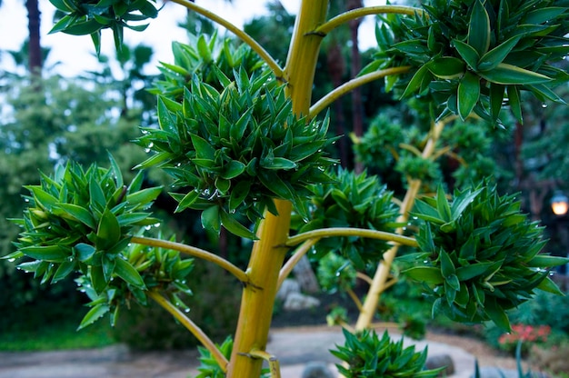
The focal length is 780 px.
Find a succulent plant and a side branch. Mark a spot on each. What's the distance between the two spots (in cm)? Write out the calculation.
Succulent plant: pixel (478, 255), depth: about 145.7 cm
Side branch: pixel (351, 233), depth: about 154.7 cm
Difference in the image plane: about 23.4 cm
Depth difference = 154.7 - 145.7 = 9.0 cm
Straight-line distance = sqrt(difference in the image plane^2 + depth difference^2) = sqrt(23.4^2 + 9.0^2) = 25.1 cm
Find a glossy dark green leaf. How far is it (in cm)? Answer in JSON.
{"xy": [513, 75], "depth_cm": 132.4}
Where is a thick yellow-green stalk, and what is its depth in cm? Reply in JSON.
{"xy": [394, 250], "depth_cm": 295.7}
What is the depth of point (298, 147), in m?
1.294
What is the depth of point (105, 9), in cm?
140.8
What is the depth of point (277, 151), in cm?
127.8
